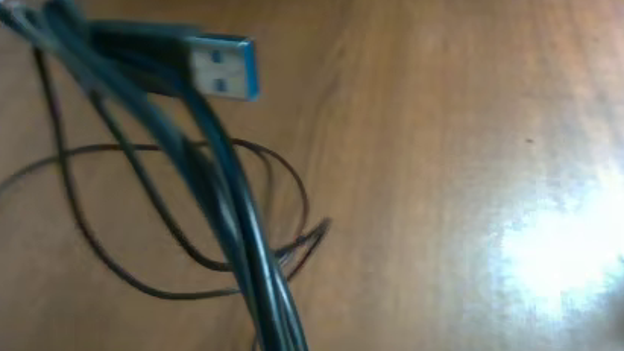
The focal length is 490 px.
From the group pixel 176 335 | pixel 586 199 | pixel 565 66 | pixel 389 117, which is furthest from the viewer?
pixel 565 66

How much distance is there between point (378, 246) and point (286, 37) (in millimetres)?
274

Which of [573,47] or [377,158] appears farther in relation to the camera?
[573,47]

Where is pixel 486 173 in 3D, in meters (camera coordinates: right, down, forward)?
(0.141, -0.001, 0.398)

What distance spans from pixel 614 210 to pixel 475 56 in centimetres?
20.4

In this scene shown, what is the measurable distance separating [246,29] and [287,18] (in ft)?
0.155

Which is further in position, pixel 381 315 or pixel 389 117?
pixel 389 117

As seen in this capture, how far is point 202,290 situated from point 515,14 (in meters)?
0.446

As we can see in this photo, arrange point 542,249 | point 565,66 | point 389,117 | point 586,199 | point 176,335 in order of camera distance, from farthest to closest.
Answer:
point 565,66
point 389,117
point 586,199
point 542,249
point 176,335

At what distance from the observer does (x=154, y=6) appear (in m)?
0.580

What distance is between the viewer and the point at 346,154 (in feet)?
1.366

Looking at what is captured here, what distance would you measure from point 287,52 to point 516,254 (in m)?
0.300

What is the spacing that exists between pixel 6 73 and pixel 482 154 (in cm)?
46.8

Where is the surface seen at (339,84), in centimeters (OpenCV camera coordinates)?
(2.6, -8.6, 47.6)

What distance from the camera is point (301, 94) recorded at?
1.533ft

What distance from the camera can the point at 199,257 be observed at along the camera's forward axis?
353mm

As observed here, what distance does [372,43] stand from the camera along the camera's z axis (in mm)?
519

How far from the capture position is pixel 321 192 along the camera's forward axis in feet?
1.279

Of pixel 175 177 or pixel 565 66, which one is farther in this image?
pixel 565 66

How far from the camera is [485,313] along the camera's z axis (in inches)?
12.52

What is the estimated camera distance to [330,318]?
12.58 inches

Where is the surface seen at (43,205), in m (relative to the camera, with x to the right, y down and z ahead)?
(-0.213, 0.024, 0.392)

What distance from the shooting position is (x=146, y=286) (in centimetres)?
34.0
